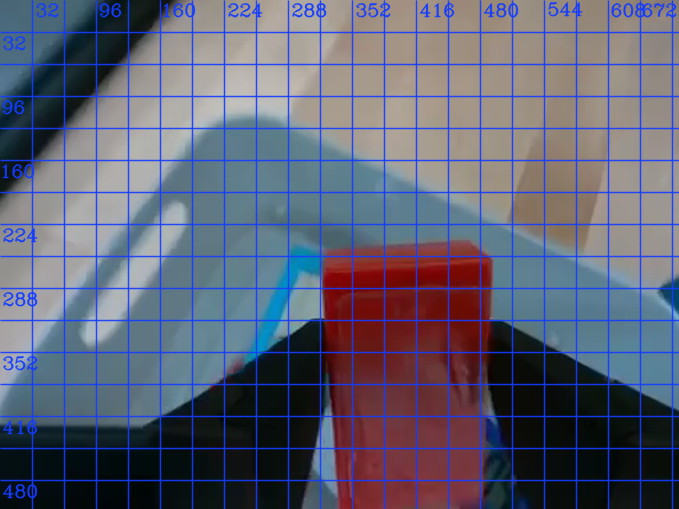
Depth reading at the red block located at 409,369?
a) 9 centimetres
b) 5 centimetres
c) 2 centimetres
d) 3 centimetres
a

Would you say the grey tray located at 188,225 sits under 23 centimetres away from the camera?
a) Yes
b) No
a

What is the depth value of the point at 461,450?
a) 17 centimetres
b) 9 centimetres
b

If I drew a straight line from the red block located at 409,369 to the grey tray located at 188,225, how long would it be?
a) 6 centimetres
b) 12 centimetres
b

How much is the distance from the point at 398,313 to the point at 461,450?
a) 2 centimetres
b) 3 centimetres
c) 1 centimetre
b

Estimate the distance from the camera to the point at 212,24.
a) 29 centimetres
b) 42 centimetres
a

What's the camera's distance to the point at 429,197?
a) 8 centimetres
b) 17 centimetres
b

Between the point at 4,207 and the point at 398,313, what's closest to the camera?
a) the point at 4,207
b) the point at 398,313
b

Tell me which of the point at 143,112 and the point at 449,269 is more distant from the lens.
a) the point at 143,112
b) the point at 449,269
a

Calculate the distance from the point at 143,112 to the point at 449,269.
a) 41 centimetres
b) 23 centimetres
b

